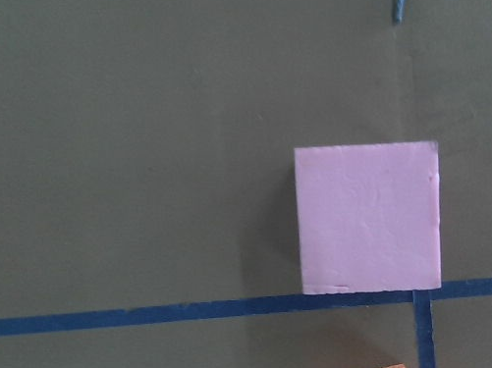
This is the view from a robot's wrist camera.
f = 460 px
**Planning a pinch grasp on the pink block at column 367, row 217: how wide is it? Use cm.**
I'd put it at 6.1 cm.

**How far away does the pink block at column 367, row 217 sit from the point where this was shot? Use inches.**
7.7 in.

